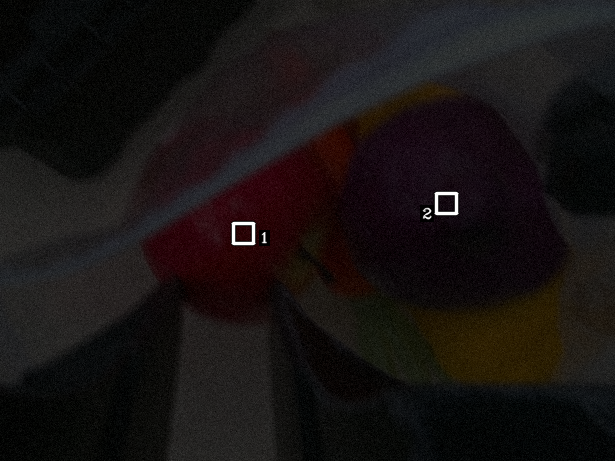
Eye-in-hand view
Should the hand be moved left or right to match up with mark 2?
Easy: right.
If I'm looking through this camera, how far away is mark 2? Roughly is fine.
Estimated at 13 centimeters.
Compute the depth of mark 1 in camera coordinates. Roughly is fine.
Roughly 14 centimeters.
